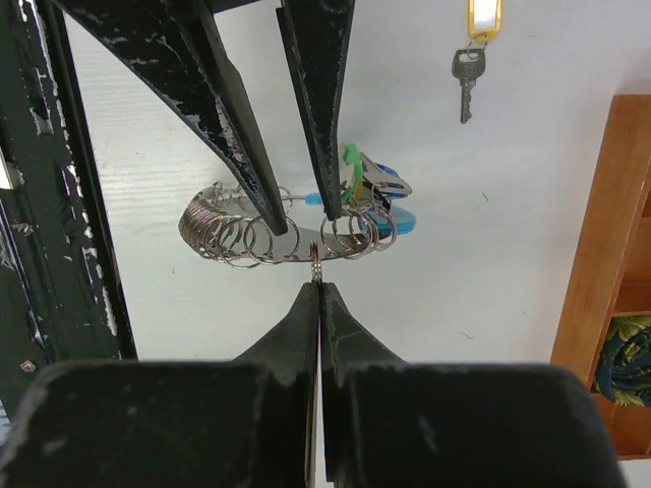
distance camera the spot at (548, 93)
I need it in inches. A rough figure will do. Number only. 12
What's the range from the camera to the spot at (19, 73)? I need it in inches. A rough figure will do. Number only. 10
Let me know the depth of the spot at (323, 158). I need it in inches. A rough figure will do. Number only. 5
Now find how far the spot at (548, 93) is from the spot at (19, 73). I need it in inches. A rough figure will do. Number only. 15
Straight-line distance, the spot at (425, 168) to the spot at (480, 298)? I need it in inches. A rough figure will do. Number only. 5
